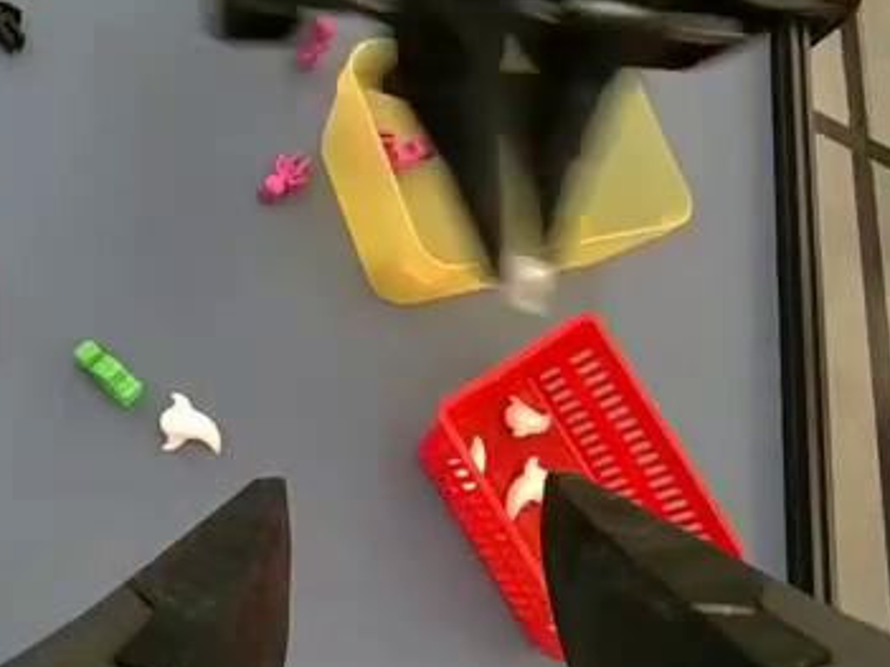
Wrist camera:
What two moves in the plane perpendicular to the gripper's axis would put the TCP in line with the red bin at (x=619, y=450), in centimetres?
14 cm to the right, 13 cm down
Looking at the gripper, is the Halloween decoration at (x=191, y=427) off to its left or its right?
left
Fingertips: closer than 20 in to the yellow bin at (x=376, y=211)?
yes
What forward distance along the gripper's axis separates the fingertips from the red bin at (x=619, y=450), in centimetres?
30 cm
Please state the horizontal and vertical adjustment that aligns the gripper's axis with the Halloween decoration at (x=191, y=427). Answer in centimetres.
8 cm to the left, 9 cm down
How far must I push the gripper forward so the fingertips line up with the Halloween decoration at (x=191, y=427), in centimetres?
25 cm
